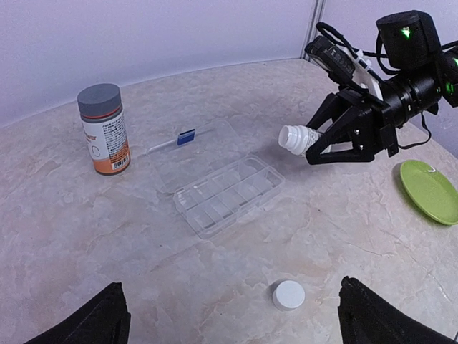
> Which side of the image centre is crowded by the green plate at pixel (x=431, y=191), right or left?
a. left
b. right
b
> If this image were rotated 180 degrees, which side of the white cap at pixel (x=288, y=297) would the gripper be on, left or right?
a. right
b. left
a
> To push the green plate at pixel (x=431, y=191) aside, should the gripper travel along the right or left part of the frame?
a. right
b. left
a
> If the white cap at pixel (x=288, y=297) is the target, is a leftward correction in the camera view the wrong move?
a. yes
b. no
a
